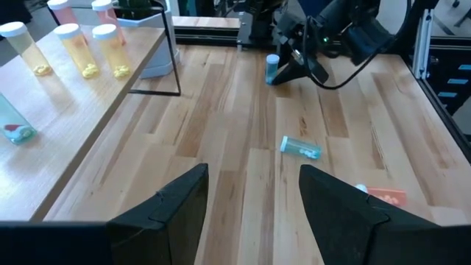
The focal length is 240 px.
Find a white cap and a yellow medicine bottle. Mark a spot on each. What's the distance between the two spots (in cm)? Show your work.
White cap: pixel (104, 32), depth ~ 27.0 cm
Yellow medicine bottle: pixel (68, 32), depth ~ 27.3 cm
Difference across the image ~ 4.4 cm
Depth difference = 27.3 - 27.0 = 0.3 cm
Distance = sqrt(difference across the image**2 + depth difference**2) = sqrt(4.4**2 + 0.3**2) = 4.4 cm
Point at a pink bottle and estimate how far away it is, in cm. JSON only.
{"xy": [108, 15], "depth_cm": 33.6}
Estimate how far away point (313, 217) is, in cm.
9.2
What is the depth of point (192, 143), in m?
0.42
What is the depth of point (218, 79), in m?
0.55
